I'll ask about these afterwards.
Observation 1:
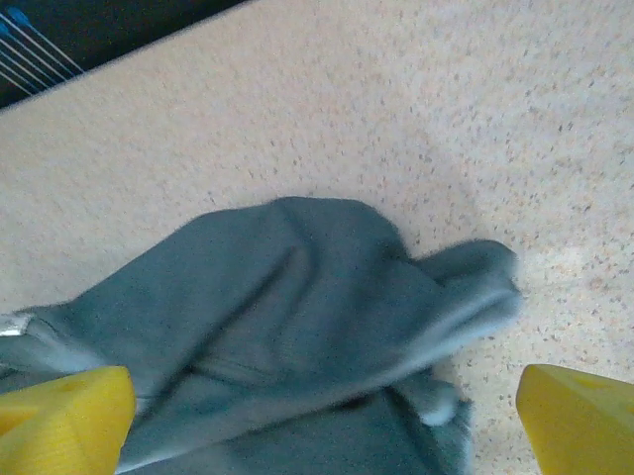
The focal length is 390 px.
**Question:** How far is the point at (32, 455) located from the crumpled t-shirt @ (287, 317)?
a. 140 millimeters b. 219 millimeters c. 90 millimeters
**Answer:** b.

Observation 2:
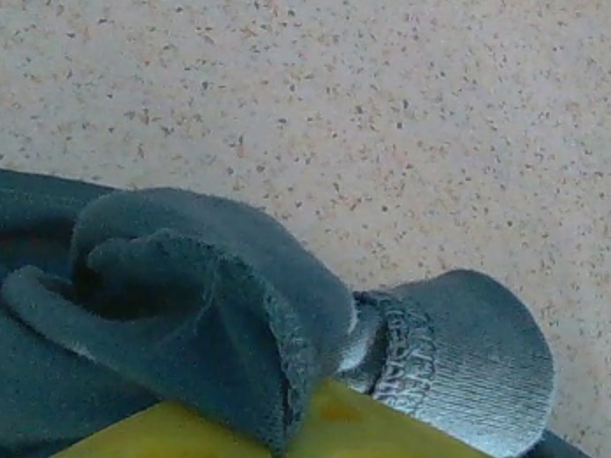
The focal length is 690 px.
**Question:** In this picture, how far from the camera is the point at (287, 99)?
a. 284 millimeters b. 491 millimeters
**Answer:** a.

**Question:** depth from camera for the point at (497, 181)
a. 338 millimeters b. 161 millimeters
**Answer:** a.

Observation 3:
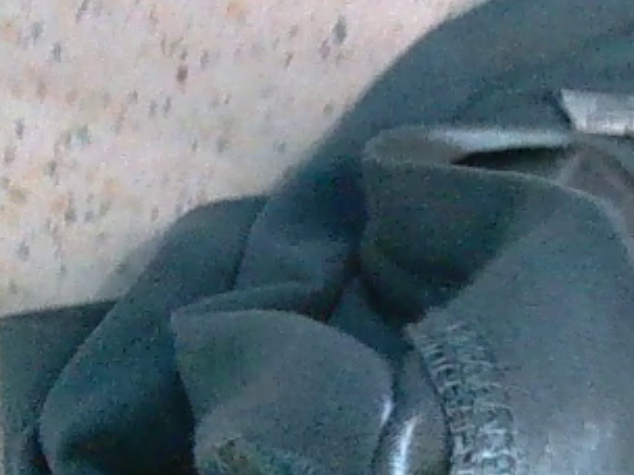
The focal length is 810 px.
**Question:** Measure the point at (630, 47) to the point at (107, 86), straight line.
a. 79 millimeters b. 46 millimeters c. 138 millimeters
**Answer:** c.

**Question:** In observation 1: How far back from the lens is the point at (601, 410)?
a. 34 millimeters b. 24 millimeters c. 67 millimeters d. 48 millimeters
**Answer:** c.

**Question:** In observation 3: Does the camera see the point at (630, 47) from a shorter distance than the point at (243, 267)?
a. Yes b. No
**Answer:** b.

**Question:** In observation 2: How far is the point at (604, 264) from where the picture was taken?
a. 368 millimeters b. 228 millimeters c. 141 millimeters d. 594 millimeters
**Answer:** a.

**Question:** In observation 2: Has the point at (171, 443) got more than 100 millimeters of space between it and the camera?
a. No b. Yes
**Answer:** a.

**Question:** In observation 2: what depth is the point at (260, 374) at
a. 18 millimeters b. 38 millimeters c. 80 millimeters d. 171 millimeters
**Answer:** c.

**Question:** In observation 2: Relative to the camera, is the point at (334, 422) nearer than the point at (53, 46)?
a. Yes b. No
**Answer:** a.

